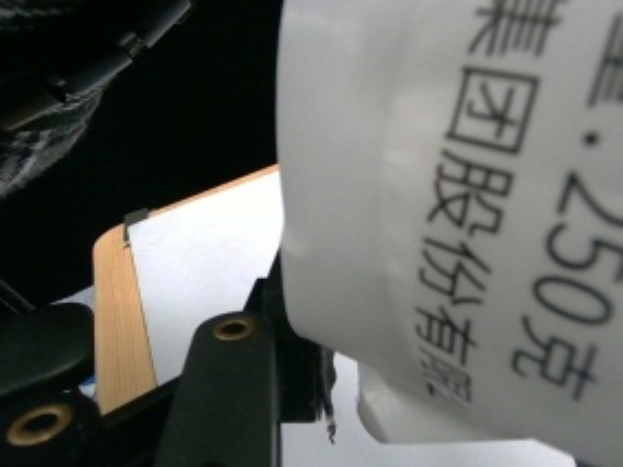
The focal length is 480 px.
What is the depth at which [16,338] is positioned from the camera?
0.38m

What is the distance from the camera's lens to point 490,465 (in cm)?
17.5

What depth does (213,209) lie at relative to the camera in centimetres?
38.6

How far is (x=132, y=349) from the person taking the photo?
0.30 m

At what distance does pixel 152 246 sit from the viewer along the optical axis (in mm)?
371

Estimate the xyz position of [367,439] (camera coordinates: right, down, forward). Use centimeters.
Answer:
(2.4, 8.5, 19.7)

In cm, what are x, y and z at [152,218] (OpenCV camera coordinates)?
(-12.8, -1.3, 40.4)

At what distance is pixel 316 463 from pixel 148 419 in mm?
135

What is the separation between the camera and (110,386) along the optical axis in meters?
0.29

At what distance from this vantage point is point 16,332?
38.8 centimetres

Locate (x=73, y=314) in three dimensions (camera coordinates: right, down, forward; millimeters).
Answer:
(-185, 64, 395)

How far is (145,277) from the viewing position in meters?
0.34

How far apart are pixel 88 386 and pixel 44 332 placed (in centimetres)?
6.2

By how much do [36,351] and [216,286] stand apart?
160 mm

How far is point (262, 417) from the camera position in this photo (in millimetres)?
65

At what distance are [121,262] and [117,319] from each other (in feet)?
0.20

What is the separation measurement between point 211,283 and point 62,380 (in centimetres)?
13.8
